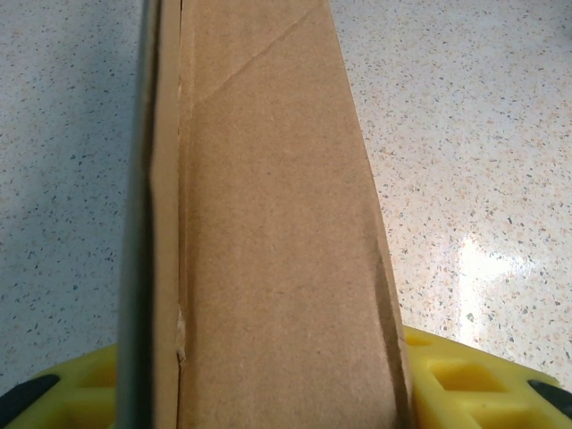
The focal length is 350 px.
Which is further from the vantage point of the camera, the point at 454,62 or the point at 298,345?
the point at 454,62

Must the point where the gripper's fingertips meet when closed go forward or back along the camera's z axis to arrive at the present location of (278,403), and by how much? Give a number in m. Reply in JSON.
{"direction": "back", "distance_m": 0.033}

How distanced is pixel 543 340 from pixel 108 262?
0.299 metres

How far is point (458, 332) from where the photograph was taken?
0.227 meters

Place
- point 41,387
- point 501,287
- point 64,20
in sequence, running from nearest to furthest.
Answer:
1. point 41,387
2. point 501,287
3. point 64,20

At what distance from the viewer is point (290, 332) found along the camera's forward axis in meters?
0.066

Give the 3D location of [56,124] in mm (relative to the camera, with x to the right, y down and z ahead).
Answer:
(-196, -77, 295)

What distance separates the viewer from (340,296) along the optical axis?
0.069 metres

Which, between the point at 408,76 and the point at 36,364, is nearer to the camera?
the point at 36,364

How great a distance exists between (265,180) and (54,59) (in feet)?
1.168

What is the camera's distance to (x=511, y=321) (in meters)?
0.231

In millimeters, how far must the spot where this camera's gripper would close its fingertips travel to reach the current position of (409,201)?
204

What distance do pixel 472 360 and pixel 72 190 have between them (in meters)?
0.289

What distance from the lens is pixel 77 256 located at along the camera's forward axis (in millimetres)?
247

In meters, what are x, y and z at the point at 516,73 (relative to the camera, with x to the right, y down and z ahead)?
(0.218, -0.133, 0.326)

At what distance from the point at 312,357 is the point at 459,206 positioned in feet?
0.798

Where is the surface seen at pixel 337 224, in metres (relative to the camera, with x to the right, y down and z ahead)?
(0.011, 0.002, 0.076)

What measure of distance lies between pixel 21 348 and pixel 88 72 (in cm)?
24.0

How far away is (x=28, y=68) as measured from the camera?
1.055 ft

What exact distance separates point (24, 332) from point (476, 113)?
0.387 m

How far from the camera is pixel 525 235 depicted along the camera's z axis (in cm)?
25.7

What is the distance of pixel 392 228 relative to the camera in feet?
0.850

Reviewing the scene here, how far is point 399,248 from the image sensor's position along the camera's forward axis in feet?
0.828

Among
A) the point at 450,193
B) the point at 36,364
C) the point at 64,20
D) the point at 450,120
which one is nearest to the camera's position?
the point at 36,364

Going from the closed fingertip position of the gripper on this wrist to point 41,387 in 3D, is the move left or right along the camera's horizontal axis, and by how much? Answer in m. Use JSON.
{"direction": "left", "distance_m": 0.044}

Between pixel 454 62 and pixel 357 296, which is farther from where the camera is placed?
pixel 454 62

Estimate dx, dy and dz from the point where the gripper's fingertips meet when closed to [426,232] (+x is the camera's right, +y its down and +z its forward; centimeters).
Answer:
(10.3, -2.0, 16.5)
